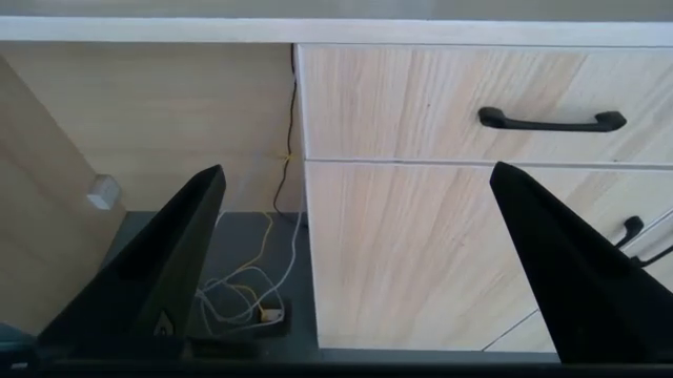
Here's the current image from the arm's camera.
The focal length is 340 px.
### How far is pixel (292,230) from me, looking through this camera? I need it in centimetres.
121.4 centimetres

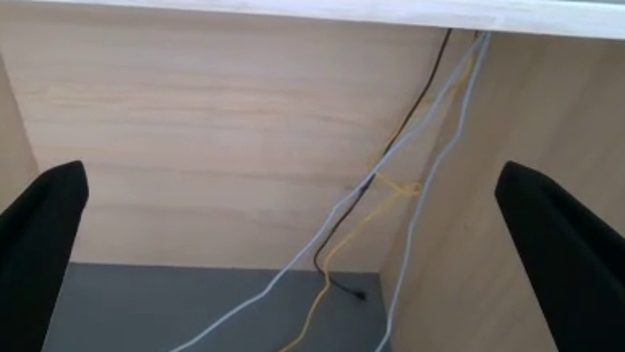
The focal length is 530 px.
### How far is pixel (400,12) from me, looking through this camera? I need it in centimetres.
26.0 centimetres

